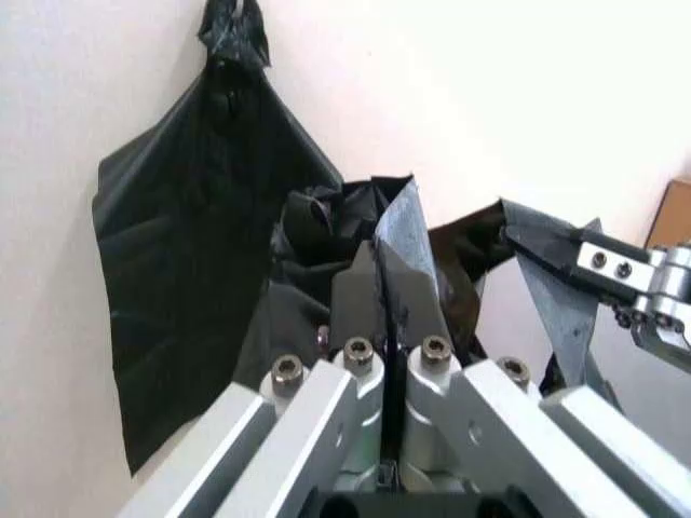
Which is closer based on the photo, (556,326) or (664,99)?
(556,326)

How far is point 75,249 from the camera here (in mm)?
358

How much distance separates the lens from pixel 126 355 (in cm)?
37.2

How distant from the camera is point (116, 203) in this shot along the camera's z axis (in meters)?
0.33

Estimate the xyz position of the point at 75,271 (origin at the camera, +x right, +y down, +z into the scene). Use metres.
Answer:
(-0.284, 0.008, 0.363)

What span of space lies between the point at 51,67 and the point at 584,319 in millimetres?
437

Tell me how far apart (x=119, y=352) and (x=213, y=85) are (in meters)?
0.23

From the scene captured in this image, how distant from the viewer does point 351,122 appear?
48.2 cm

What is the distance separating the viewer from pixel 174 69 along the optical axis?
35.7cm

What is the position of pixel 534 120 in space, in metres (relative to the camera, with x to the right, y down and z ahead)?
(0.380, -0.213, 0.700)

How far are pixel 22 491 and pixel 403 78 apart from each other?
2.008 ft

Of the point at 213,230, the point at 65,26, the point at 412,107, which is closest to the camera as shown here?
the point at 65,26

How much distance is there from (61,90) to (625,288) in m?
0.45

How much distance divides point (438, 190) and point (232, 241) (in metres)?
0.37

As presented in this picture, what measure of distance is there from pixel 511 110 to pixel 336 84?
0.38 meters

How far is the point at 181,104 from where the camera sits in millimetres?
353

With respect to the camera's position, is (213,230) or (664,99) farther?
(664,99)

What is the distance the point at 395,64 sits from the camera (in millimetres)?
493

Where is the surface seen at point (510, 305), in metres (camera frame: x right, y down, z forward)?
(0.322, 0.065, 0.684)

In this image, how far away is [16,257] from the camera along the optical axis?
33.4cm

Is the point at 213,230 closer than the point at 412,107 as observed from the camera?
Yes

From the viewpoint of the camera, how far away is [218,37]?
0.34 m

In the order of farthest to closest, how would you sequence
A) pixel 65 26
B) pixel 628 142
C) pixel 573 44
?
1. pixel 628 142
2. pixel 573 44
3. pixel 65 26
